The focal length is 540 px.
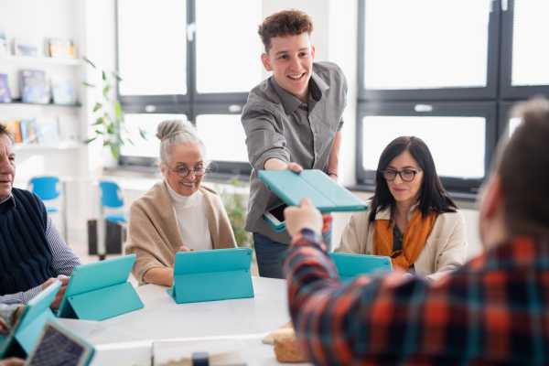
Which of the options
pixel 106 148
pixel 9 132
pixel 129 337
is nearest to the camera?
pixel 129 337

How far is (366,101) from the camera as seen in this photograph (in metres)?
3.97

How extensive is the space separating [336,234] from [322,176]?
7.78 feet

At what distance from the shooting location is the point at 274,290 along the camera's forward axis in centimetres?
188

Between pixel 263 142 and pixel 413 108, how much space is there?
6.75 ft

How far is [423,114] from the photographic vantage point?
12.1 feet

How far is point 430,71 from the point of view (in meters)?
3.67

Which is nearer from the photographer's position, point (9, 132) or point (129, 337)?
point (129, 337)

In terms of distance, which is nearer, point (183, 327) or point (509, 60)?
point (183, 327)

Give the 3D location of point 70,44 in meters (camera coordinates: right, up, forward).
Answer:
(-2.14, 1.45, 5.64)

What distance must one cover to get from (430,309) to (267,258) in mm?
1634

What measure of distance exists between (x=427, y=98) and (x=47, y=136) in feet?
12.5

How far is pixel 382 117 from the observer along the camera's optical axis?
390 centimetres

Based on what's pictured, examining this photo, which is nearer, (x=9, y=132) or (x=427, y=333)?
(x=427, y=333)

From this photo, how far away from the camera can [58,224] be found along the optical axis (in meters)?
5.77

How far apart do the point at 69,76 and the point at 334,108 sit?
14.1 ft

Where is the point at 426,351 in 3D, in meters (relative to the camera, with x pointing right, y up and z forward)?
(0.18, -0.20, 0.62)

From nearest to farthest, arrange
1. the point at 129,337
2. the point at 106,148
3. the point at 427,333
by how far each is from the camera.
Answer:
the point at 427,333
the point at 129,337
the point at 106,148

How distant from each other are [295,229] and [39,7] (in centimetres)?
546

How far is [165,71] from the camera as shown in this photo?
18.0 feet

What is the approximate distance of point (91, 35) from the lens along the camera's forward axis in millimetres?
5664

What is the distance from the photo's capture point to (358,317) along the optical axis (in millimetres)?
651

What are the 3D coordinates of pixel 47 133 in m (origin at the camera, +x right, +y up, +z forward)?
(-2.31, 0.51, 5.46)
